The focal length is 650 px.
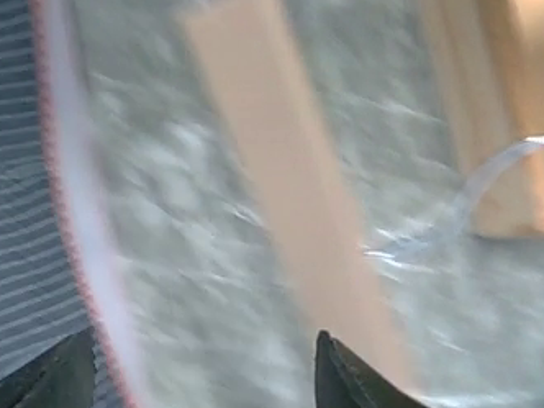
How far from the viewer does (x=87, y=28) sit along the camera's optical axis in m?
0.304

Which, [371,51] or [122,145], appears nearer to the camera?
[122,145]

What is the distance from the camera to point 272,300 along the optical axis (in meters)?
0.336

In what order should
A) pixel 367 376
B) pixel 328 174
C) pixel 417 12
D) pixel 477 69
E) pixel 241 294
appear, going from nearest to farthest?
1. pixel 367 376
2. pixel 328 174
3. pixel 241 294
4. pixel 477 69
5. pixel 417 12

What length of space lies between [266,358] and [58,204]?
0.432ft

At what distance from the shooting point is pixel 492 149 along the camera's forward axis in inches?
14.08

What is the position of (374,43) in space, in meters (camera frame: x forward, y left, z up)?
(0.367, -0.055, 0.087)

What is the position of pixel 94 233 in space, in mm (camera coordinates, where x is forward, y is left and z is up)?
(300, 84, -14)

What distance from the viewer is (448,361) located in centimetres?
38.0

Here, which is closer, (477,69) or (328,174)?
(328,174)

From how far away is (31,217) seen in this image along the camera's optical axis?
0.944 ft

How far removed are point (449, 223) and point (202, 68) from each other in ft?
0.763

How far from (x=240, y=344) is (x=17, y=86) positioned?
0.164m

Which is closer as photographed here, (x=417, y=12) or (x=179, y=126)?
(x=179, y=126)

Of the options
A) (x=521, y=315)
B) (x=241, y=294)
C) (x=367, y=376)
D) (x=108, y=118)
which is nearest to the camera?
(x=367, y=376)

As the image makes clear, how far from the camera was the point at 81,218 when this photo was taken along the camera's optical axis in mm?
298

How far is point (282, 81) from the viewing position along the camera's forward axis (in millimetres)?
189

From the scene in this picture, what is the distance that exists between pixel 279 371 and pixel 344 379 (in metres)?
0.231

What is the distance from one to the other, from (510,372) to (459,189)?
0.119 m

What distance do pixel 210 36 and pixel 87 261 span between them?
5.87 inches

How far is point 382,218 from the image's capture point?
36.5cm

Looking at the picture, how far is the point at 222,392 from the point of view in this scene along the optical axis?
322mm

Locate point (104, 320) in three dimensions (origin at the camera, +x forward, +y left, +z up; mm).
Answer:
(299, 80, -55)
